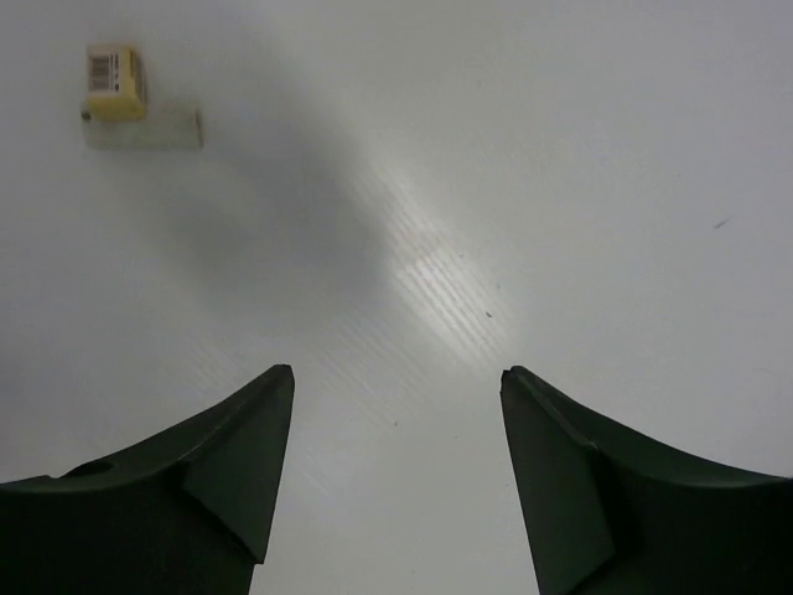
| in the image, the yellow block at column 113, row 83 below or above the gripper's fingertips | above |
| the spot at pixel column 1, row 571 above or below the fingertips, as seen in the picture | below |
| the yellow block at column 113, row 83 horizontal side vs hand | left |
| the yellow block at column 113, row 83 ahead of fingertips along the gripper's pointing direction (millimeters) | 145 |
